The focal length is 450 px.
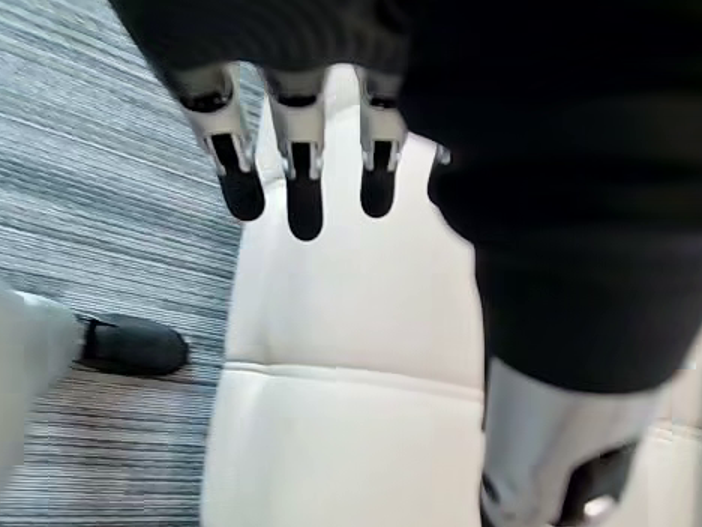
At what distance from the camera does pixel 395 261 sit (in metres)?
0.286

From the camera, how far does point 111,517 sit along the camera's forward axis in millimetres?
506

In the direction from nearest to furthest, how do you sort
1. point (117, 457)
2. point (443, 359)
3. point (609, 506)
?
point (609, 506) → point (443, 359) → point (117, 457)

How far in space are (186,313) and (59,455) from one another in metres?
0.217

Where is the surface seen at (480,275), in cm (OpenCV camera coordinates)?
(2.0, 0.2, 6.8)

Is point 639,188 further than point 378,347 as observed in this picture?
No

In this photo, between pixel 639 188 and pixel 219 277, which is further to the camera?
pixel 219 277

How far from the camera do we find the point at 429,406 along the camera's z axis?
0.850ft

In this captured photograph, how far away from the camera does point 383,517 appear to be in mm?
243

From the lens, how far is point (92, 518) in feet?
1.629

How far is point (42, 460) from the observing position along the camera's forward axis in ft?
1.599

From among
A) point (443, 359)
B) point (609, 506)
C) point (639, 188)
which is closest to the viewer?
point (639, 188)

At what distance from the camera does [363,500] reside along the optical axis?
247 millimetres

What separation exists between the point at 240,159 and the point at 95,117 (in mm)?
560

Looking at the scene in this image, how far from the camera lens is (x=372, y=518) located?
243mm

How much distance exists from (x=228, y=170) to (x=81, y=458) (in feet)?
1.688

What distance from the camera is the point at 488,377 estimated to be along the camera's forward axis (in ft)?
0.243

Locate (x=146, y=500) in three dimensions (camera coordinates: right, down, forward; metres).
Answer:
(-0.252, 0.291, 0.526)

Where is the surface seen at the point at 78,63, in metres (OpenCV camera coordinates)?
(-0.353, -0.256, 0.611)

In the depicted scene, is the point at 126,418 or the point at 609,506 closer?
the point at 609,506

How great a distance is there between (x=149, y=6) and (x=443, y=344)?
0.235m

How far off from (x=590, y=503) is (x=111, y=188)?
25.20 inches

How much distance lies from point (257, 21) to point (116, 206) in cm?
59.4
